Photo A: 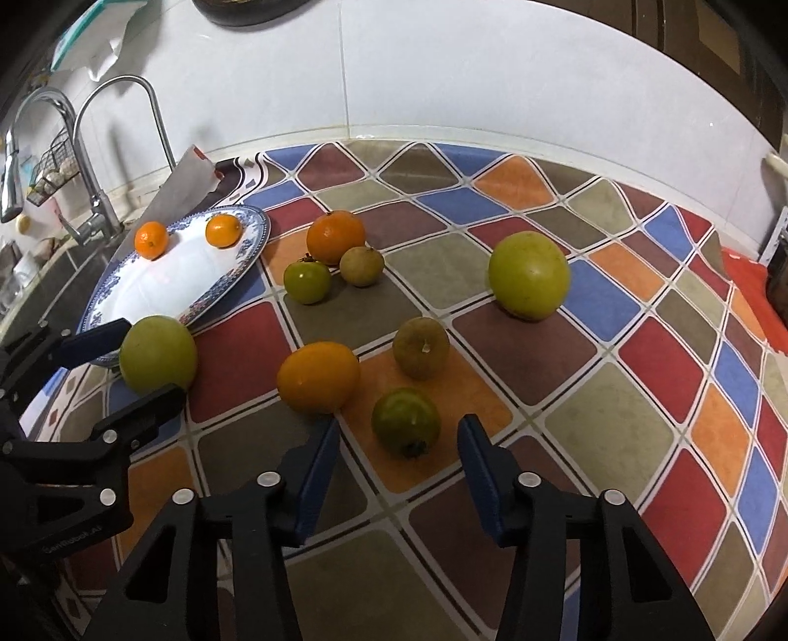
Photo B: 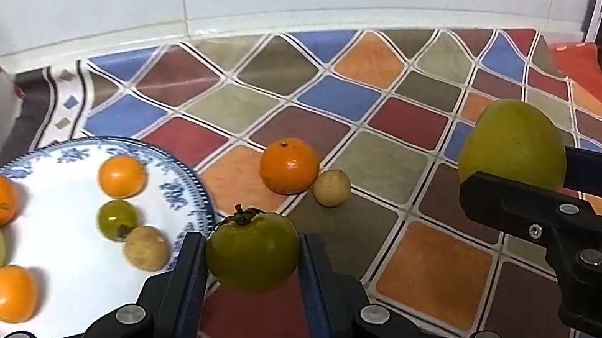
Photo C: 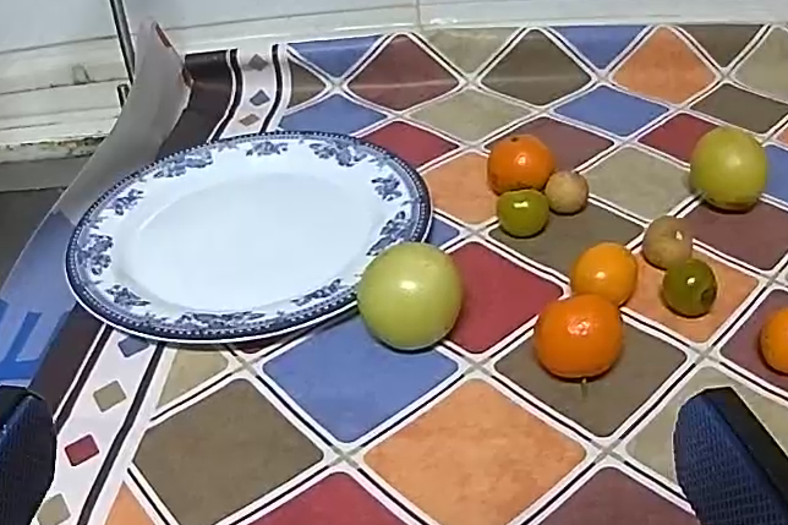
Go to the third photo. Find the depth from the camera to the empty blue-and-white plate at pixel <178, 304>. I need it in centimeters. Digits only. 39.7
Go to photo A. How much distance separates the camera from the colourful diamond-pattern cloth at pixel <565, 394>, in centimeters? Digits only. 14.2
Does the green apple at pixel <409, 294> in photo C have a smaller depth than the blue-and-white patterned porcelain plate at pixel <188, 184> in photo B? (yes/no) No
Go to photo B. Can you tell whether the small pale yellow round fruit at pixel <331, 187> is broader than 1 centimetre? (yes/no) Yes
